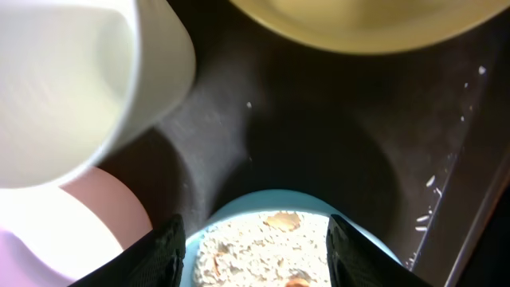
Would pulling the white cup at <98, 55> to the left bring it closer to the centre of the photo?
Answer: no
Suppose two grippers wait at opposite side edges of the image. Which one, left or right, has the shorter reach to the white cup at <98, 55>?
Answer: left
